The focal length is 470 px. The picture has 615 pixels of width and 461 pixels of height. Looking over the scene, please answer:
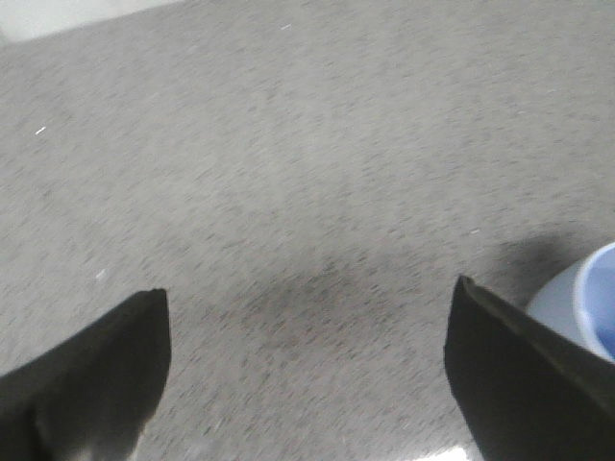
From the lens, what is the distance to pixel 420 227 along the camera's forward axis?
1.198 feet

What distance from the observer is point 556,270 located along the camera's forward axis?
35.1 cm

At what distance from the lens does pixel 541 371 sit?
0.256 ft

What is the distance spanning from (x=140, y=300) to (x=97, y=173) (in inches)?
12.63

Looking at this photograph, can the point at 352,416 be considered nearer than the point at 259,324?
Yes

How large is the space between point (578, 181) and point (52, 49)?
1.522 ft

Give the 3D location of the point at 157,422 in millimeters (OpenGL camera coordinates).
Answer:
(-103, -145, -324)

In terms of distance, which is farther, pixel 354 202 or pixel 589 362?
pixel 354 202

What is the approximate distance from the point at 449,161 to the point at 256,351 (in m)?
0.21

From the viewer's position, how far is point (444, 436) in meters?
0.32

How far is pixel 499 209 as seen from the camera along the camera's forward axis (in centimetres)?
36.8

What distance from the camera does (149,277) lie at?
0.36 m

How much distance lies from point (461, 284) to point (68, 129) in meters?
0.39

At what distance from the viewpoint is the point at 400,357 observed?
1.094ft

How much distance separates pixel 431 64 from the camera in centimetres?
41.4

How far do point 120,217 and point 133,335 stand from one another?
1.001ft

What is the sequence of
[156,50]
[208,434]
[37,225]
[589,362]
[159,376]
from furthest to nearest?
[156,50]
[37,225]
[208,434]
[159,376]
[589,362]

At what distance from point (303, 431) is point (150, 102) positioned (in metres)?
0.29

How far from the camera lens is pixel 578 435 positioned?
69mm

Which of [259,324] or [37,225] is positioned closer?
[259,324]

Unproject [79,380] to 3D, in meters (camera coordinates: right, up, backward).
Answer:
(-0.035, -0.027, -0.074)

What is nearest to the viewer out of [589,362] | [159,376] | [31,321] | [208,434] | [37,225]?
[589,362]

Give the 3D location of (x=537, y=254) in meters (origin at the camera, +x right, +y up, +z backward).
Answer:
(0.172, -0.034, -0.355)
